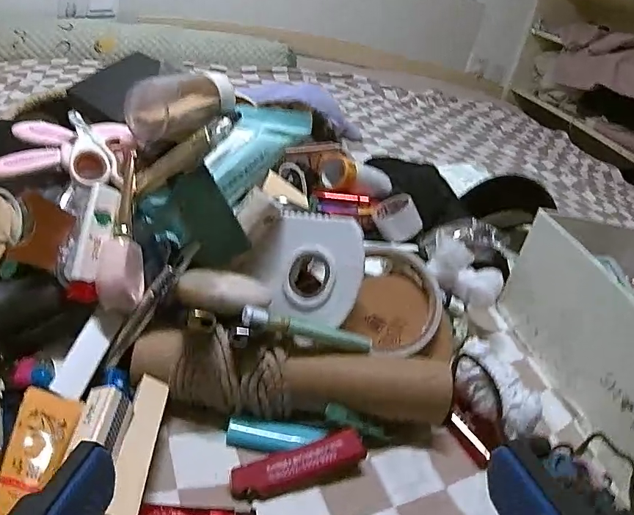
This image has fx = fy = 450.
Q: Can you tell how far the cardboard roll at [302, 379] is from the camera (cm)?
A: Roughly 24.9 centimeters
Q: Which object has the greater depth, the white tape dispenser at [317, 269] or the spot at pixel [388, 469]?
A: The white tape dispenser at [317, 269]
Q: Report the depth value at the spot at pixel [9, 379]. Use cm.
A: Roughly 21.2 centimeters
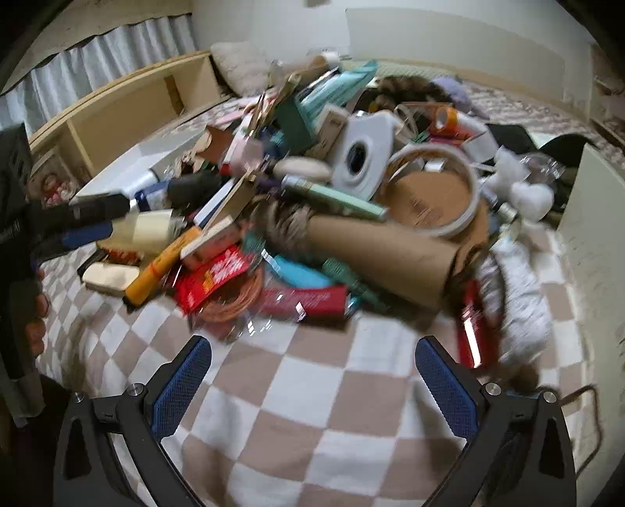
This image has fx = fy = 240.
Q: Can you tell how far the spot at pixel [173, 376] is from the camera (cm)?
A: Roughly 7.2 centimeters
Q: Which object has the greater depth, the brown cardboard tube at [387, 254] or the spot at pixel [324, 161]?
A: The spot at pixel [324, 161]
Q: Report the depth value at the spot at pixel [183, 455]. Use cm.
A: Roughly 9.9 centimeters
